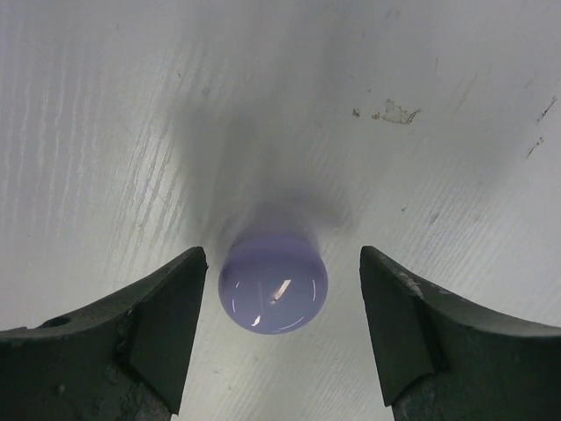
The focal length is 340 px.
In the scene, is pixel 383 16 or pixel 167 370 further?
pixel 383 16

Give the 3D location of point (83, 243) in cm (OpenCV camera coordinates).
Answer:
(-8.7, 1.5, 15.2)

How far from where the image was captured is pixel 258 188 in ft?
0.483

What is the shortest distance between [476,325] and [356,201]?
90 millimetres

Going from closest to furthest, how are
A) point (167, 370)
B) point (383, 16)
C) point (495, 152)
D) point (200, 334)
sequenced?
point (167, 370)
point (383, 16)
point (495, 152)
point (200, 334)

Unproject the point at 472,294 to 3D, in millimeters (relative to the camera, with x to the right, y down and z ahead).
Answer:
(101, 44, 178)

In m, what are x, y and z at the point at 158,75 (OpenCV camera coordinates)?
(-0.045, -0.050, 0.127)

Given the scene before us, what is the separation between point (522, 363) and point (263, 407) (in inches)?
7.19

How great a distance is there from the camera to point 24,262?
153 millimetres

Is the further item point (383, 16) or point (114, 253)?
point (114, 253)

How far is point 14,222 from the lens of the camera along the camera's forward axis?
146mm

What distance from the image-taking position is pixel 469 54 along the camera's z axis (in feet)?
0.432

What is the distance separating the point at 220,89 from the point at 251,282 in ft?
0.255

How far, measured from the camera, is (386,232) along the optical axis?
6.29 inches

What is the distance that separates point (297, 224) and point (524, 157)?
0.106m

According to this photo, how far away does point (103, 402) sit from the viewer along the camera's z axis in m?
0.070

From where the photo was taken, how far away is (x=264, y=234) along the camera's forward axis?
155 millimetres

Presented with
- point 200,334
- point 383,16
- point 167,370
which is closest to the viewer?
point 167,370

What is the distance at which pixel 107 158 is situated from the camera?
0.138 meters

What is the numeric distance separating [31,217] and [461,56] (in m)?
0.187

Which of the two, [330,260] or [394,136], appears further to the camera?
[330,260]

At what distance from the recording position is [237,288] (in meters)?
0.144

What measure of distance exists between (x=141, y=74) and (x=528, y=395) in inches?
5.55
